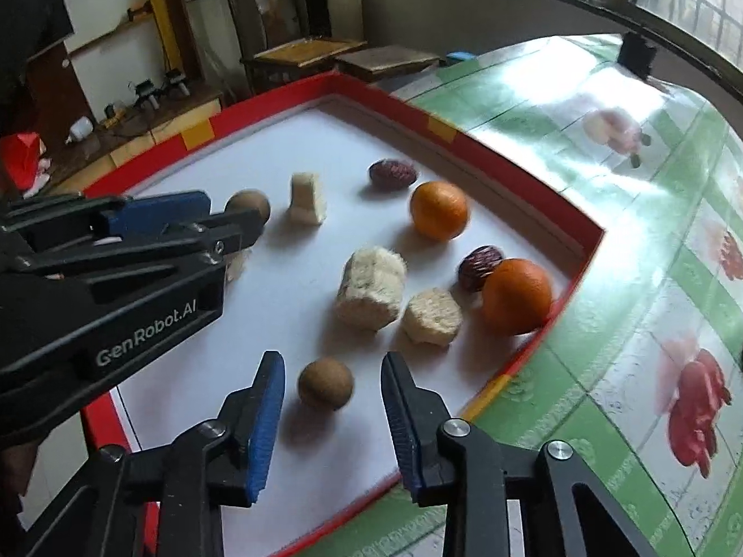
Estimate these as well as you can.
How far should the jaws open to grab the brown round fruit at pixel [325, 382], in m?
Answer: 0.020 m
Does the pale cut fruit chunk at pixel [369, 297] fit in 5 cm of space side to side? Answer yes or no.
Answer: yes
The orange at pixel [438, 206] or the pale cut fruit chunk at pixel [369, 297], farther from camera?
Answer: the orange
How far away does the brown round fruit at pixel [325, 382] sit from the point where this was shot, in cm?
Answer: 12.2 cm
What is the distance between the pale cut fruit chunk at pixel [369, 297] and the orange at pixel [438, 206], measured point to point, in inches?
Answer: 2.6 in
